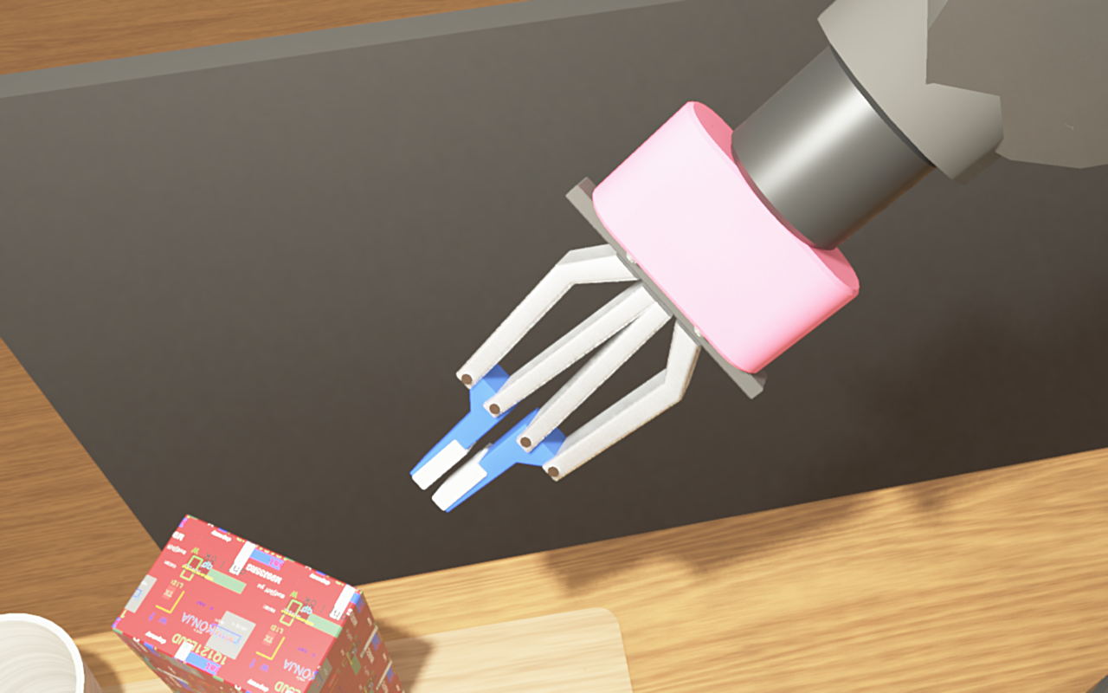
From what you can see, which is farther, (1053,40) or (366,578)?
(366,578)

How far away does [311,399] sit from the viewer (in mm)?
1035

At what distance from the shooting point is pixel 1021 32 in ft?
1.00

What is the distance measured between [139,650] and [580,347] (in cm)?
25.9

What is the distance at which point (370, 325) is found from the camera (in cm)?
95.8

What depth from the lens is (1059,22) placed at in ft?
0.98

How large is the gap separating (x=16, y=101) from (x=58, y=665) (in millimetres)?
334

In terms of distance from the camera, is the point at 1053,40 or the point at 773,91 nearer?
the point at 1053,40

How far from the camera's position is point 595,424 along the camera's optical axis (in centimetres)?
42.9

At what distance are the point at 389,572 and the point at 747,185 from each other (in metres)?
1.09

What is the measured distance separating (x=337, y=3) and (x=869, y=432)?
4.794ft

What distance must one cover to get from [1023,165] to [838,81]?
0.67 meters

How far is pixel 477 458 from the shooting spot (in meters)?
0.44

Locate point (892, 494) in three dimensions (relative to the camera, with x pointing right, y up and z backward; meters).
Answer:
(0.206, -0.090, -0.707)

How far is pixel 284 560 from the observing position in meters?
0.52

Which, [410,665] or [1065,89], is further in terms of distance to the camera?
[410,665]

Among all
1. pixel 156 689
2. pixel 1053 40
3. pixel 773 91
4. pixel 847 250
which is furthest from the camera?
pixel 847 250

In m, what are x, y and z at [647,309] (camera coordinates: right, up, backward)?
(0.032, 0.013, -0.397)

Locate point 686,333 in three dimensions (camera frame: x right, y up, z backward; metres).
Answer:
(0.046, 0.005, -0.398)

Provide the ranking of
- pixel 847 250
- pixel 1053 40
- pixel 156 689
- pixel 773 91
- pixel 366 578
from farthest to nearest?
pixel 366 578 > pixel 847 250 > pixel 773 91 > pixel 156 689 > pixel 1053 40

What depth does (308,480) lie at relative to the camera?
3.795 feet

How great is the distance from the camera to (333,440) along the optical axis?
1.10 metres

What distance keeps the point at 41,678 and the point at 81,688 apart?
3.28 inches
